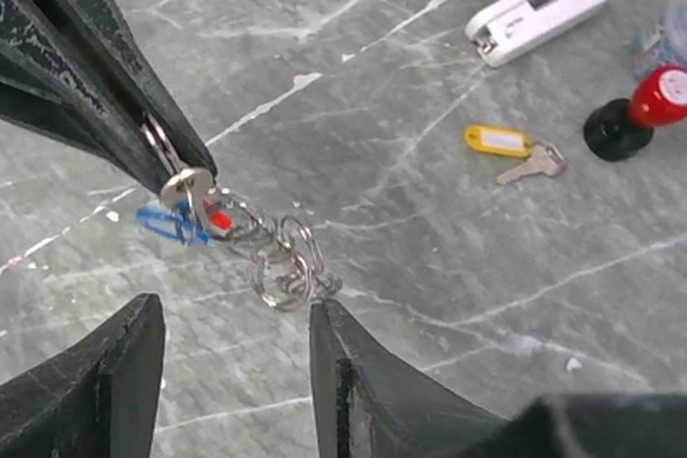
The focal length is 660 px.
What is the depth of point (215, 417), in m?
0.40
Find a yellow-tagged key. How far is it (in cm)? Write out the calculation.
Location: (488, 140)
Edge pixels: (464, 136), (532, 146)
Size in the image = √((532 − 464)² + (146 − 136)²) = 69 px
True size ≈ 4.8 cm
Depth = focal length × true size ÷ size in the image = 660 × 4.8 ÷ 69 = 45.9 cm
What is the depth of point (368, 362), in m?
0.10
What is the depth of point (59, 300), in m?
0.41
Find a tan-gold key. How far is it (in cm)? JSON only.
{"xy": [546, 162], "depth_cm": 45.8}
